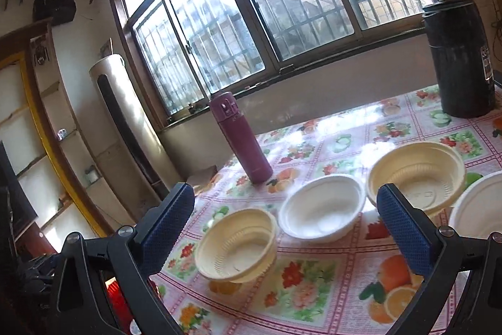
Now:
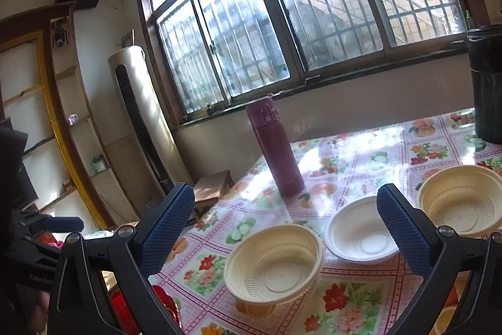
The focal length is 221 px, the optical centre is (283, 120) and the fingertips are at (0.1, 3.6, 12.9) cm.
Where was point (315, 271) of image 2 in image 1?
[267, 250]
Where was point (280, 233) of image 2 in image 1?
[243, 218]
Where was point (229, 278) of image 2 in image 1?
[200, 261]
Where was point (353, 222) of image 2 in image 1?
[309, 203]
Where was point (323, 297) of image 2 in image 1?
[281, 274]
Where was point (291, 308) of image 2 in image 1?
[254, 285]
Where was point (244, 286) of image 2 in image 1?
[214, 267]
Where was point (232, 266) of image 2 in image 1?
[202, 251]
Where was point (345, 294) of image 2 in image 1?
[301, 271]
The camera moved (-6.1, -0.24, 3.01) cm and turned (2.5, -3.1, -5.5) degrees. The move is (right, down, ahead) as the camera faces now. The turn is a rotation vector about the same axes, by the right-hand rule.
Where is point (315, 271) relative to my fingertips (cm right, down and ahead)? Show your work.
In image 1: (267, 250)
Lens distortion: too large to triangulate
Depth by eye ≈ 20.9 cm
Right of the camera ≈ 3.6 cm
Down from the camera ≈ 17.5 cm
Offset = (right, down, depth) − fingertips = (3.6, 17.5, 20.9) − (0.1, 3.6, 12.9) = (3.5, 13.9, 8.0) cm
Between the fingers? no
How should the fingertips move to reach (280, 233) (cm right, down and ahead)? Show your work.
In image 1: (243, 218)
Lens distortion: too large to triangulate
Depth by eye ≈ 31.2 cm
Right of the camera ≈ -0.5 cm
Down from the camera ≈ 17.7 cm
Offset = (right, down, depth) − fingertips = (-0.5, 17.7, 31.2) − (0.1, 3.6, 12.9) = (-0.6, 14.1, 18.3) cm
Between the fingers? no
